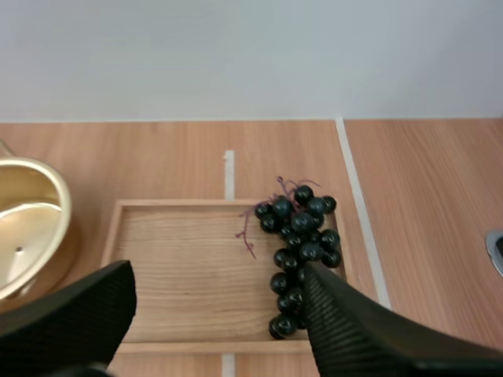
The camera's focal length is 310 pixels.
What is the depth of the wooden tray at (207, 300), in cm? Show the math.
True size ≈ 15.7 cm
Edges: (205, 200), (205, 352)
Size in pixels = 352 − 200 = 152 px
Distance from the camera = focal length × true size ÷ size in pixels = 310 × 15.7 ÷ 152 = 32.0 cm
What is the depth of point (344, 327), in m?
0.077
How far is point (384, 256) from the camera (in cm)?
34.6
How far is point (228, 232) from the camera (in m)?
0.350
